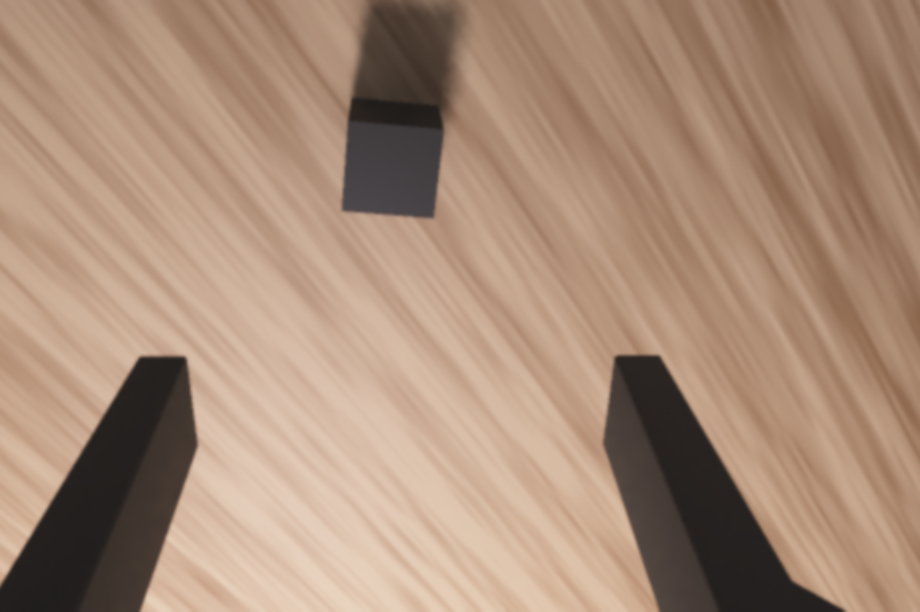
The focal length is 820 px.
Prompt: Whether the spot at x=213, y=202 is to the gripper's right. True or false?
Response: False

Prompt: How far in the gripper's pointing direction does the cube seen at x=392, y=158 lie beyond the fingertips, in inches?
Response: 4.3 inches

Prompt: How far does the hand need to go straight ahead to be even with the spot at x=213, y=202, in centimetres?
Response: 13.4 centimetres

